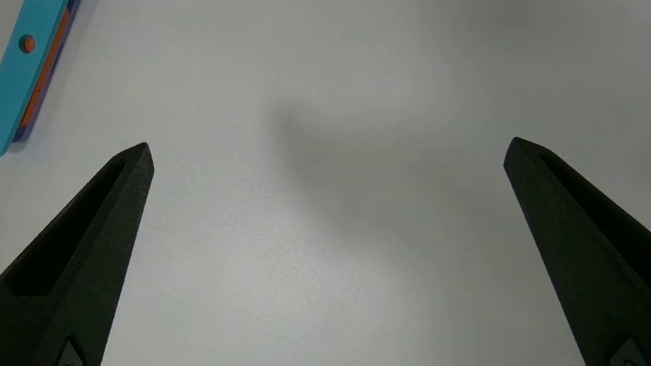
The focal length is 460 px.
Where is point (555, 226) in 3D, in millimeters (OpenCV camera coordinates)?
(50, 10, 105)

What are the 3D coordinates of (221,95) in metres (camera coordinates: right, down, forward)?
(-0.049, -0.041, 0.212)

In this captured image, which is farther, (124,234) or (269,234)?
(269,234)

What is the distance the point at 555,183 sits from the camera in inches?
4.16

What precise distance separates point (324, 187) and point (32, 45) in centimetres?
15.8

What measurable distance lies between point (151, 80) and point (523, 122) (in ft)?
0.557

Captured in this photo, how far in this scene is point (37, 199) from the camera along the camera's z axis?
22.5 cm

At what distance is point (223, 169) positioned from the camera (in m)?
0.213

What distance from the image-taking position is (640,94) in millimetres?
195

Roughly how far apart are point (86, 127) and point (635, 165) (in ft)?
0.809

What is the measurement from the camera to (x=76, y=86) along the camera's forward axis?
8.65 inches

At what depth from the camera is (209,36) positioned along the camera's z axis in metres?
0.212

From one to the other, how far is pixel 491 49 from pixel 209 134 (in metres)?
0.130

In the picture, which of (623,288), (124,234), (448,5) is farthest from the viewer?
(448,5)

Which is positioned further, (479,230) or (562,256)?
(479,230)

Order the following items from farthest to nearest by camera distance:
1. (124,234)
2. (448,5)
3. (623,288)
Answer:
(448,5) > (124,234) > (623,288)

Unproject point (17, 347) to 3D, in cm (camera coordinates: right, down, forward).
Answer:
(-4.6, 2.5, 6.6)

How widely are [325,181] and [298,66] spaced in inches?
2.10

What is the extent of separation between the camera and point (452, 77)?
7.93 inches

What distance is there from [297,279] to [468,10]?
14.0 centimetres

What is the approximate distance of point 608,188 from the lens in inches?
7.74

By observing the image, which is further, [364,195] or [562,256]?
[364,195]

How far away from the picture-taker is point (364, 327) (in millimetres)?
208
